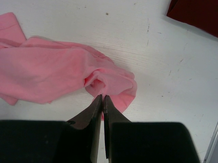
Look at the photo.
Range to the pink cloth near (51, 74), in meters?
around 0.317 m
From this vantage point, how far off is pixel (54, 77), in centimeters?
around 32.0 cm
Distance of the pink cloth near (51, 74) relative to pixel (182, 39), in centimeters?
around 34.9 cm
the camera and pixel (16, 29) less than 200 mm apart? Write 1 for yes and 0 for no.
0
